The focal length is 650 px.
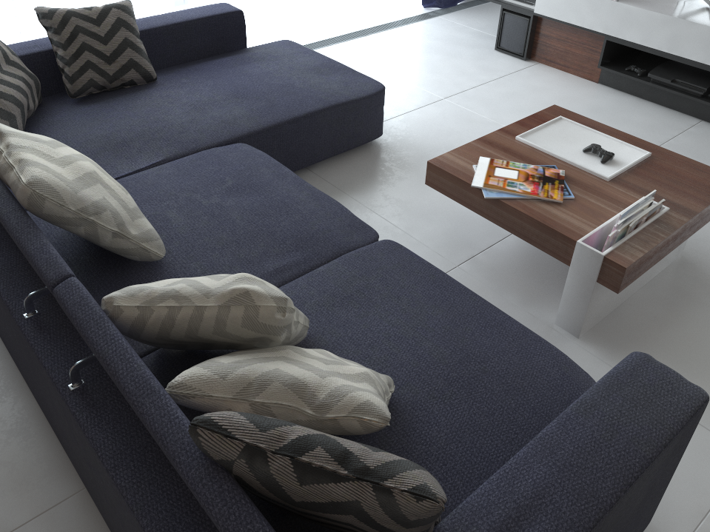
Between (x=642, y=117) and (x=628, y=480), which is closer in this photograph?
(x=628, y=480)

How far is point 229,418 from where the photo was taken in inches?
41.9

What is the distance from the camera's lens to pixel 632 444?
4.09 feet

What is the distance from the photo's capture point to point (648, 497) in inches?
55.3

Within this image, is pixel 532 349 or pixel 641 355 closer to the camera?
pixel 641 355

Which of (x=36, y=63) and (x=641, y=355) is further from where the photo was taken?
(x=36, y=63)

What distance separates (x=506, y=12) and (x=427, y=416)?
131 inches

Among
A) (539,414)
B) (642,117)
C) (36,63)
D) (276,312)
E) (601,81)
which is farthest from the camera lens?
(601,81)

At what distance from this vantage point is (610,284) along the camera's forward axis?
78.2 inches

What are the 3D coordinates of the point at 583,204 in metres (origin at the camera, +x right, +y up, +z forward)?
(0.76, 0.21, 2.18)

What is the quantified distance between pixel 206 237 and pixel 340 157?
120cm

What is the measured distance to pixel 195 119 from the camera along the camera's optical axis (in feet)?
8.57

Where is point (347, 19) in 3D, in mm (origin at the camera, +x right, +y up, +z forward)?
(-52, 1745, 4497)

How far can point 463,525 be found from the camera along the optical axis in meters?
1.11

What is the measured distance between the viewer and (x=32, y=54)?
2.69 m

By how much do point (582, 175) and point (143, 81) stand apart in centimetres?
190

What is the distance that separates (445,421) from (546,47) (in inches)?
126

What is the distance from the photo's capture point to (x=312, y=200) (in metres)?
2.22

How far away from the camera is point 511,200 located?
2187mm

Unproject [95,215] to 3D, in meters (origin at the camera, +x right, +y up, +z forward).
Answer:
(-0.67, 0.13, 1.69)

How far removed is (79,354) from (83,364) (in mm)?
98

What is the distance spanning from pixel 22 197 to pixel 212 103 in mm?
1295

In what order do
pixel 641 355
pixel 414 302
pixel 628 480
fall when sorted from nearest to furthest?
pixel 628 480 < pixel 641 355 < pixel 414 302
